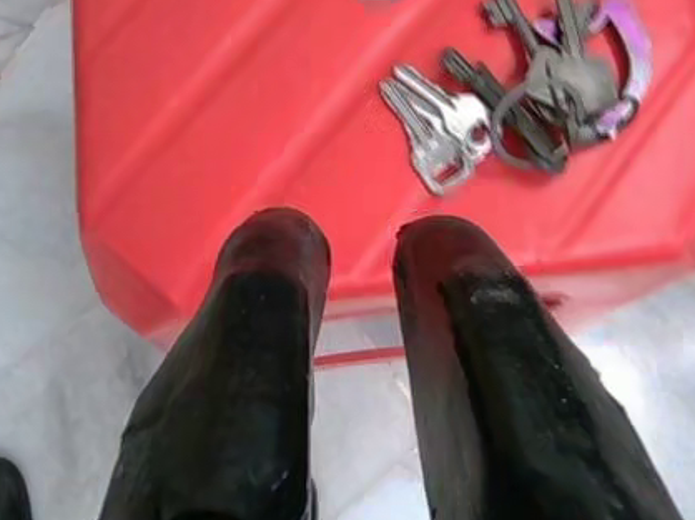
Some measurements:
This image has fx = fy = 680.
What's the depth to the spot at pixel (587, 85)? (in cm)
I'd say 24.8 cm.
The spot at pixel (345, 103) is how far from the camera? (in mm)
Somewhere near 252 mm.
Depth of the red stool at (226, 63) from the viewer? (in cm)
The red stool at (226, 63) sits about 25.3 cm away.
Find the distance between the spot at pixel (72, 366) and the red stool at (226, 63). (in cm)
About 49.1 cm apart.
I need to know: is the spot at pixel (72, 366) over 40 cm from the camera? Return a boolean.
True
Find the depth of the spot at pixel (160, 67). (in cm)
Maybe 25.3 cm.
